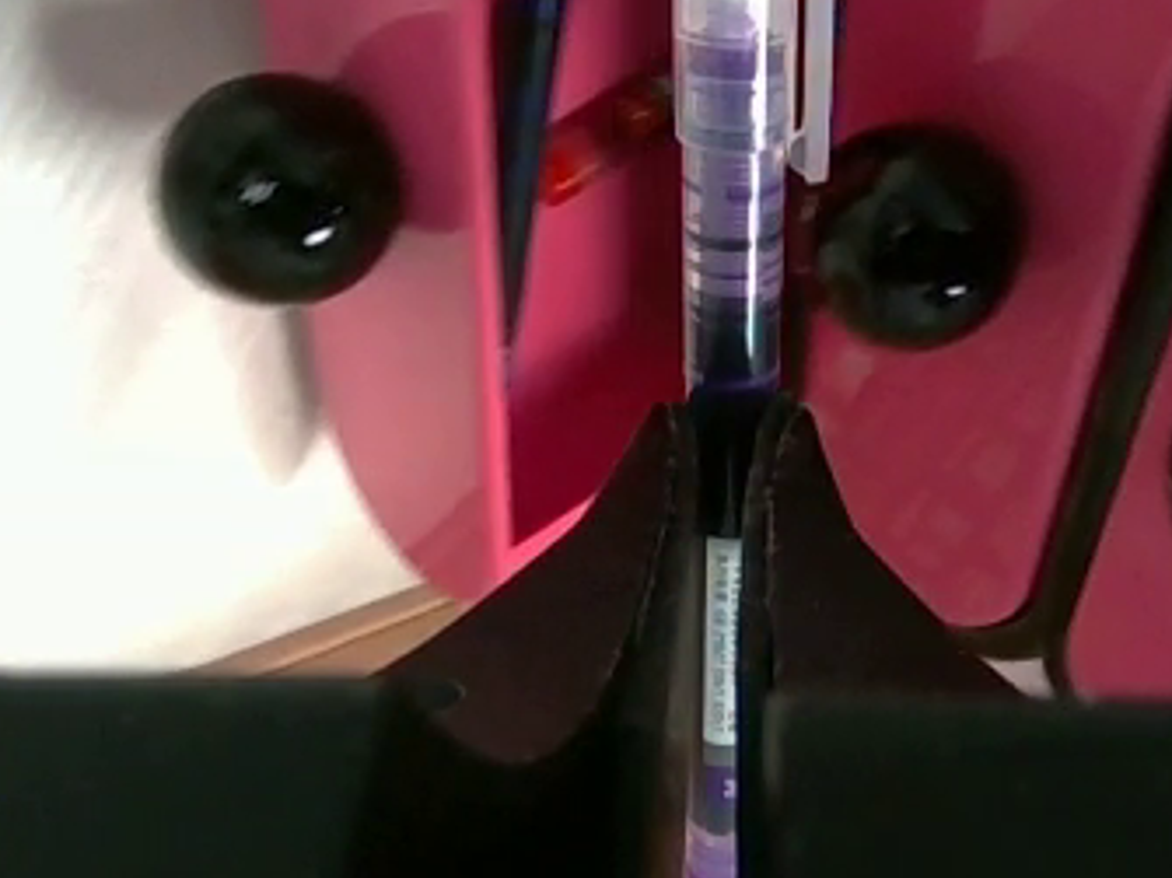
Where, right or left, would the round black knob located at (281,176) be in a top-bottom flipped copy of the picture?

left

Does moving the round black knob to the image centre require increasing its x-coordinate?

yes

